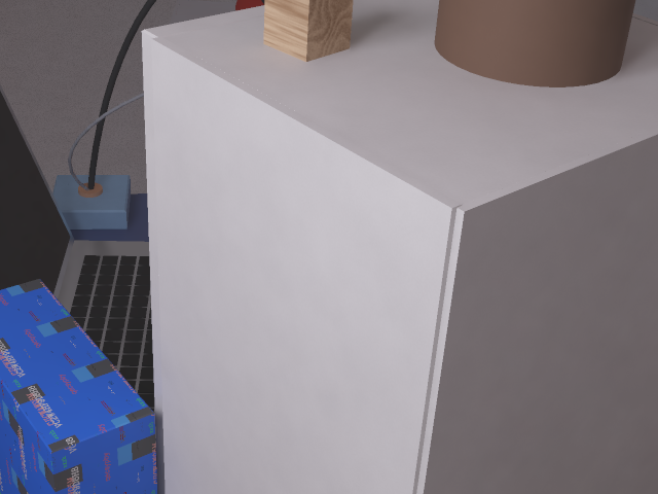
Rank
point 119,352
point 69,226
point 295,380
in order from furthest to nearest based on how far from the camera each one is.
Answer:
point 69,226
point 119,352
point 295,380

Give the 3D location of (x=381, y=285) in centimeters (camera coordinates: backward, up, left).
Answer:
(-39.8, -1.5, -2.0)

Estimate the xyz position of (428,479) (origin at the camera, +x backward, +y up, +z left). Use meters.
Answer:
(-0.420, -0.094, -0.040)

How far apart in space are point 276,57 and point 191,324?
148 mm

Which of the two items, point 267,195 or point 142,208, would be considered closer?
point 267,195

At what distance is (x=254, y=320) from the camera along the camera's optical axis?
1.579 ft

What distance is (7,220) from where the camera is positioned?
0.950m

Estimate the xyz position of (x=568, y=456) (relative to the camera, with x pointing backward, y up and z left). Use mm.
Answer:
(-502, -101, -116)

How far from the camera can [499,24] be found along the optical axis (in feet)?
1.470

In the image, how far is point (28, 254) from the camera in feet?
3.206

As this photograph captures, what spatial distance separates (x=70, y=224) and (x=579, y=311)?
81.6 centimetres

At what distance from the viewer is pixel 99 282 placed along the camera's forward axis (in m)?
1.051

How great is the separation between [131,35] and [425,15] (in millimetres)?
621

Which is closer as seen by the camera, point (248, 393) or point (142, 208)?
point (248, 393)

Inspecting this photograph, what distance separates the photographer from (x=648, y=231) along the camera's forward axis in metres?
0.452

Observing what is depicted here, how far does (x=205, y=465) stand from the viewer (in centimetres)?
57.0

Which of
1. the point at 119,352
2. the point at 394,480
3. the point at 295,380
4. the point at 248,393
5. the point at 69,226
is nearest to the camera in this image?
the point at 394,480

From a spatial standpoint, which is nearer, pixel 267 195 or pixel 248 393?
pixel 267 195

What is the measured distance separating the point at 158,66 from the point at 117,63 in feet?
2.117

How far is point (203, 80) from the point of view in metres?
0.454

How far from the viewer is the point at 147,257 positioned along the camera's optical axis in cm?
109.6

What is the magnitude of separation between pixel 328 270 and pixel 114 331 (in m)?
0.598

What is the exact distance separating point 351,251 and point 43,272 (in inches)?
26.07
